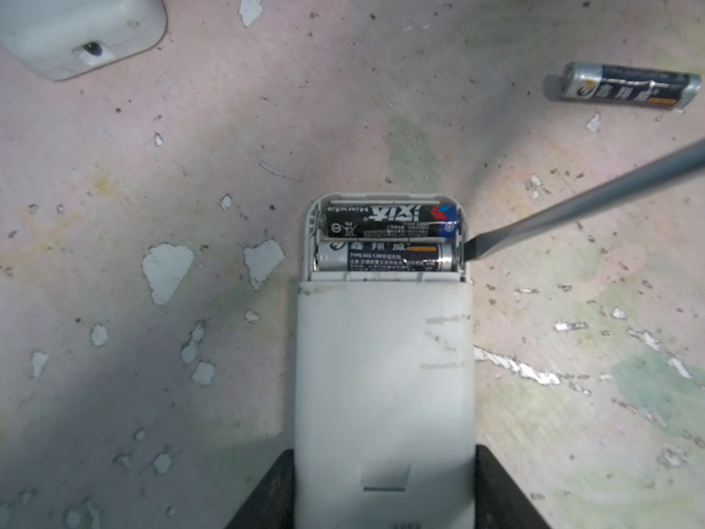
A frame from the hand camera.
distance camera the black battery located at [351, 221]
0.095 m
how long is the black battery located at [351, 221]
0.044 m
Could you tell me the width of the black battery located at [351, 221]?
0.010 m
